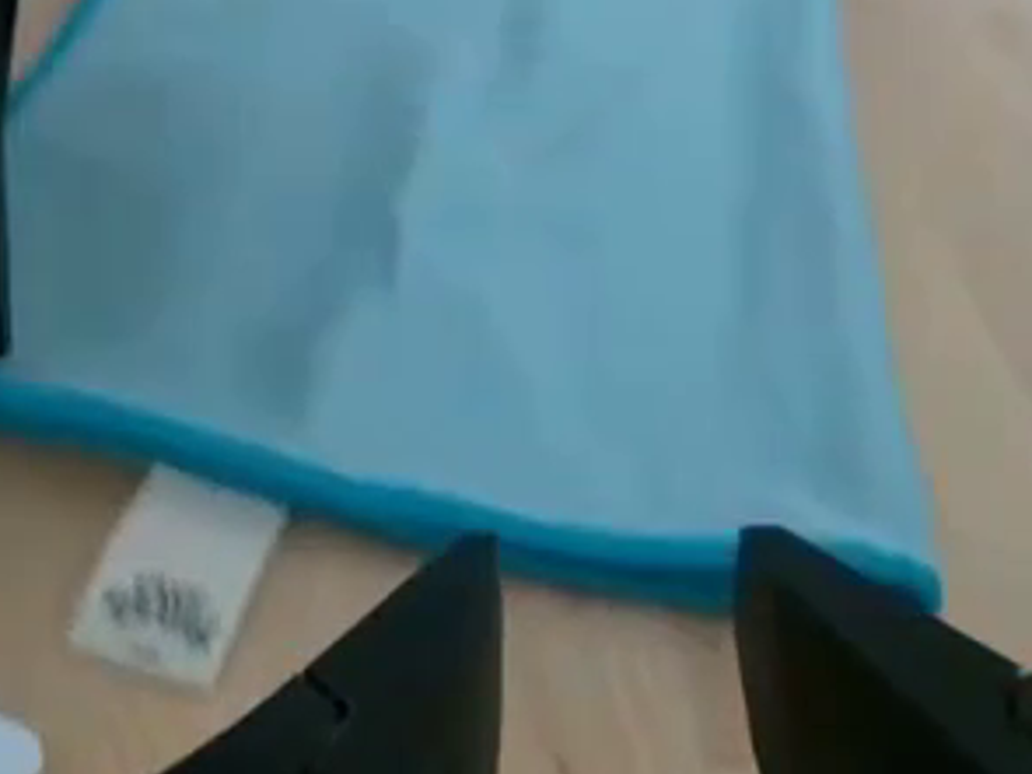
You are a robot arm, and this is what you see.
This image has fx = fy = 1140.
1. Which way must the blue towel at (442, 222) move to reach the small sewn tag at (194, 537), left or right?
left
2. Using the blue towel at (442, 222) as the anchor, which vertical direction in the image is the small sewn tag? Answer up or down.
down
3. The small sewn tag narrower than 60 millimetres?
Yes
